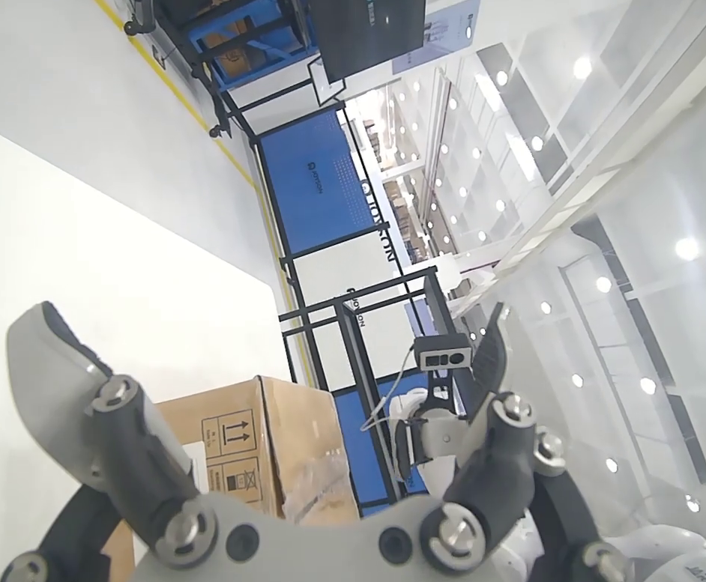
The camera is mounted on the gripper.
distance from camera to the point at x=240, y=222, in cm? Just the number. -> 286.1
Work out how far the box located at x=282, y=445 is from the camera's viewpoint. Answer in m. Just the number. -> 0.306
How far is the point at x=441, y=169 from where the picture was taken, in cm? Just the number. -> 617.7
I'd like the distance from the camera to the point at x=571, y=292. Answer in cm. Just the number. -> 546.7
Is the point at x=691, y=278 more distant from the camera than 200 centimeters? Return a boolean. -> True
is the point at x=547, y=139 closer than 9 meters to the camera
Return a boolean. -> True
